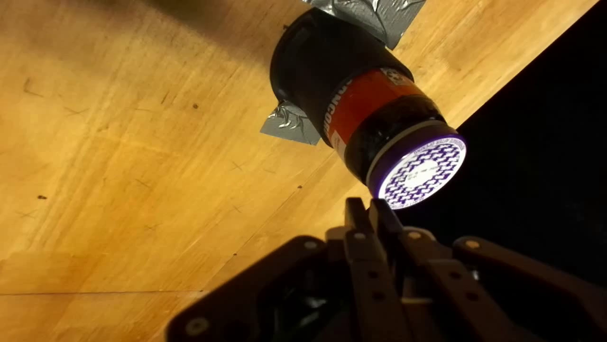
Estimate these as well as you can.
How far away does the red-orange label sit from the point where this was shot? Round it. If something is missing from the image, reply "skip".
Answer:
9in
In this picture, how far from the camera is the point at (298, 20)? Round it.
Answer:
10in
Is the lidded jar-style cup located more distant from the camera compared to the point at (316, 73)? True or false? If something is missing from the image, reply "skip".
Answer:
False
